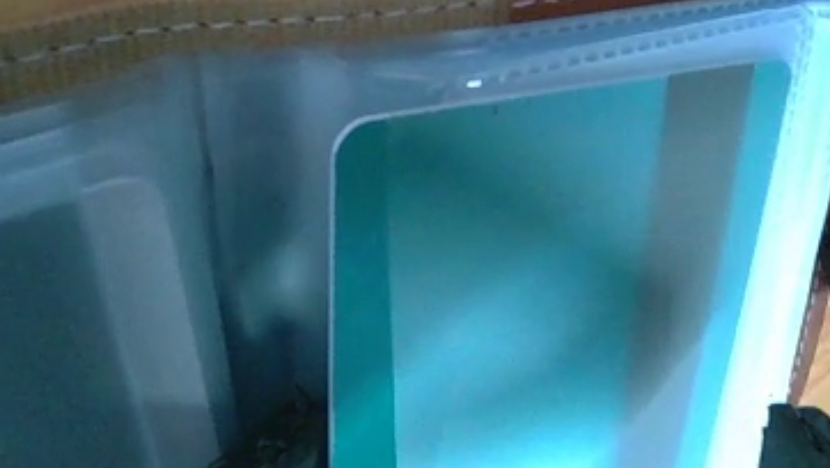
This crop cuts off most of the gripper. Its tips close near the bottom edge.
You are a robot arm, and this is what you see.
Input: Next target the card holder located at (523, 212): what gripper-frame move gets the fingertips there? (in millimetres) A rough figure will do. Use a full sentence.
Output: From the current fingertip position, the card holder located at (523, 212) is reached by moving 3 mm to the left, 22 mm up and 12 mm forward.
